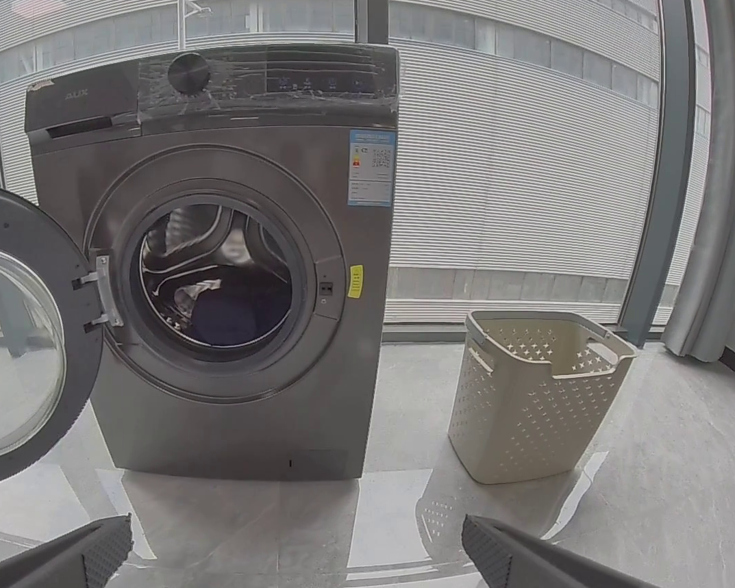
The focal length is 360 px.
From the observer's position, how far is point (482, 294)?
60.82 inches

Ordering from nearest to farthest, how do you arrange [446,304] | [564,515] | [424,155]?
[564,515], [424,155], [446,304]

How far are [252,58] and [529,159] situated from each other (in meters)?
1.22

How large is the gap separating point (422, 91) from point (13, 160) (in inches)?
61.26

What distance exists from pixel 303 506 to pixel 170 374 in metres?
0.40

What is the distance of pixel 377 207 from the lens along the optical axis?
54.2 centimetres

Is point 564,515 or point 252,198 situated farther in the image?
point 564,515

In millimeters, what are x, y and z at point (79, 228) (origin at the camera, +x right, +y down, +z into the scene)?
(-458, -123, 460)

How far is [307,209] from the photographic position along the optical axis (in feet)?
1.73

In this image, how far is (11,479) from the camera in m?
0.52

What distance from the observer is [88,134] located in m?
0.41

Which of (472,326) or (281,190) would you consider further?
(472,326)

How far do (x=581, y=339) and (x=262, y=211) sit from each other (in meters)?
0.86

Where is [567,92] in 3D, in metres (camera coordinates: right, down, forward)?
(0.817, -0.802, 1.285)

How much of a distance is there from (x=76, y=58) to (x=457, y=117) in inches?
54.22

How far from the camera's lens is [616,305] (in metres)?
1.74

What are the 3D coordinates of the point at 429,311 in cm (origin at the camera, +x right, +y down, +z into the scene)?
(25.9, 6.9, 151.5)

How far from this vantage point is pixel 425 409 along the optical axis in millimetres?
1043

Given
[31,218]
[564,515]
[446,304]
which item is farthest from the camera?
[446,304]

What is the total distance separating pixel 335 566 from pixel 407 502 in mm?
225

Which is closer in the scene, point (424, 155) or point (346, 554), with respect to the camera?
point (346, 554)

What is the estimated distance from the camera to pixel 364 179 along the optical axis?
1.719 feet

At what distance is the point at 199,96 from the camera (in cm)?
43.1
